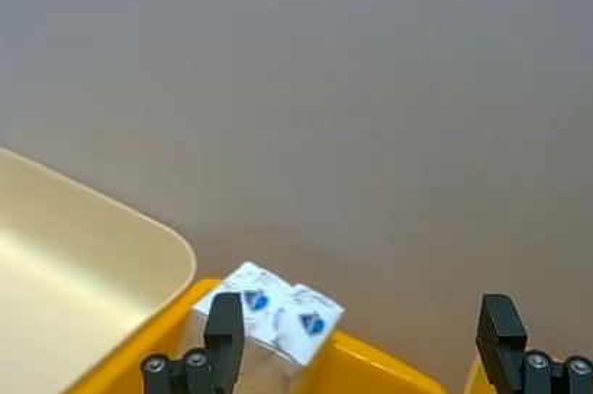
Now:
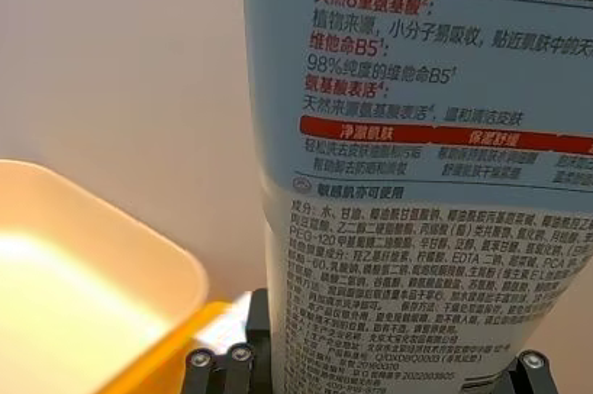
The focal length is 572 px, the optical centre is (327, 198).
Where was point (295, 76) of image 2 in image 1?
moved
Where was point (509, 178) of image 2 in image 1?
moved
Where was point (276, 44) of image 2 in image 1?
moved
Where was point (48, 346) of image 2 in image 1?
[14, 341]
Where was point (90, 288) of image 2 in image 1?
[57, 279]
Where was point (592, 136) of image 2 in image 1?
out of view
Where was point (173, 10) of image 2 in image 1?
out of view
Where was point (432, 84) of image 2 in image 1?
out of view
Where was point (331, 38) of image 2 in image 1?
moved
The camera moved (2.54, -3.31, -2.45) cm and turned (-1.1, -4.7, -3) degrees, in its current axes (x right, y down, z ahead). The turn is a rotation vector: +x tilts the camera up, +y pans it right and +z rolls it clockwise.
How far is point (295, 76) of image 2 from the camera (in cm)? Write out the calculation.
Match in image 1: it moved, so can't triangulate
Depth ≈ 7.1 cm
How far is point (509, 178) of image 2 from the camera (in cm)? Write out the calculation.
Match in image 1: it moved, so can't triangulate
Depth ≈ 8.2 cm
